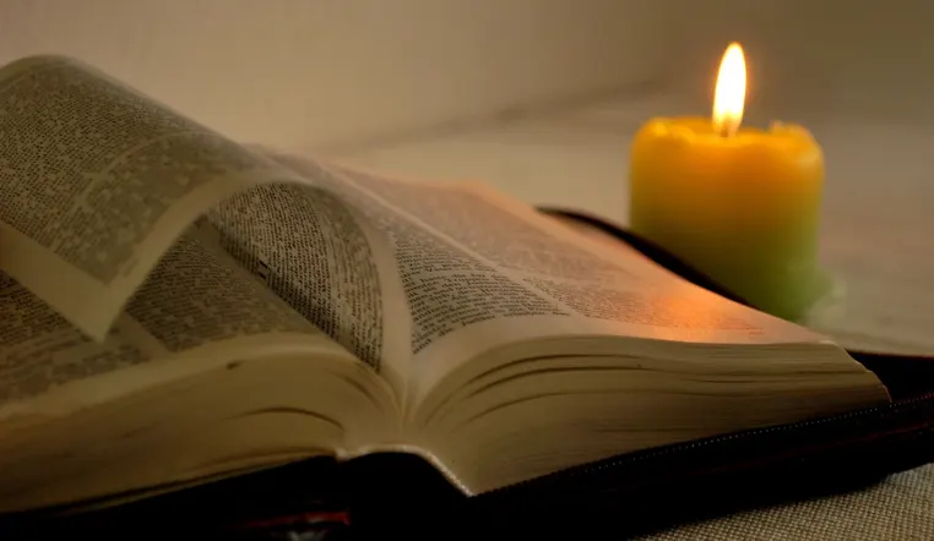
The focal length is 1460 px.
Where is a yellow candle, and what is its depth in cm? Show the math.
Pixel: (733, 198)
Endpoints: (677, 118), (809, 306)
Apparent size = sqrt((809 - 677)^2 + (306 - 118)^2) = 230 px
Actual size: about 8.3 cm
Distance from the camera = focal length * actual size / apparent size = 1460 * 8.3 / 230 = 52.7 cm
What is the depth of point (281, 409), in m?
0.366
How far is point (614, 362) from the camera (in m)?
0.393
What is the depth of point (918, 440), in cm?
41.0
